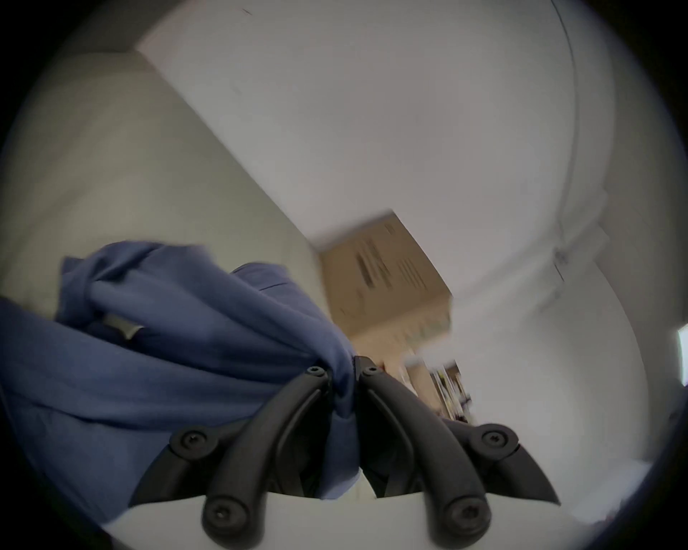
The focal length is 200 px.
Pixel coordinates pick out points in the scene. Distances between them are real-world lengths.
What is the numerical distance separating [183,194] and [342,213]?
0.787 m

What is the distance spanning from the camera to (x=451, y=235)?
1.332 meters

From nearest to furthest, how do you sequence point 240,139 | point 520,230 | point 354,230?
point 240,139
point 354,230
point 520,230

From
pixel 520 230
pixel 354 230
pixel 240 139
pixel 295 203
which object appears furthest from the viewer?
pixel 520 230

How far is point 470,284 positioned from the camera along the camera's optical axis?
6.080ft

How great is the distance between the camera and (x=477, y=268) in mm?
1695

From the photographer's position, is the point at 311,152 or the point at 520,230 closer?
the point at 311,152

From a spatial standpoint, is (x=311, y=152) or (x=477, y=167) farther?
(x=477, y=167)

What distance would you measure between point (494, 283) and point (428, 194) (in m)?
1.611

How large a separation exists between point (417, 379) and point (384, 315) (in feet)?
3.648

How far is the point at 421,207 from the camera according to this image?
1.119 metres

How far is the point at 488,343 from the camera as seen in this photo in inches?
96.55

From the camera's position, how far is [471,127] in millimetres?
762

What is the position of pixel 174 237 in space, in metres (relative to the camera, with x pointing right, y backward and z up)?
(-0.329, -0.301, 0.074)

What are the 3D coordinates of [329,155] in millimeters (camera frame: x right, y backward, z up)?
(-65, -790, 525)

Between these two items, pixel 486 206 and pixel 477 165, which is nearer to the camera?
pixel 477 165

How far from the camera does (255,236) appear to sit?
614 millimetres

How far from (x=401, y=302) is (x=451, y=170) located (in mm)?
826

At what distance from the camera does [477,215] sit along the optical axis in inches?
48.99

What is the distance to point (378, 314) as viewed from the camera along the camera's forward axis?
0.784 meters

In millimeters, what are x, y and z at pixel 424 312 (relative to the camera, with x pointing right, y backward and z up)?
(326, -778, -149)

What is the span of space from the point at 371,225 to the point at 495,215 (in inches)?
42.60

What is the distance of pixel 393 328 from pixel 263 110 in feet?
3.357
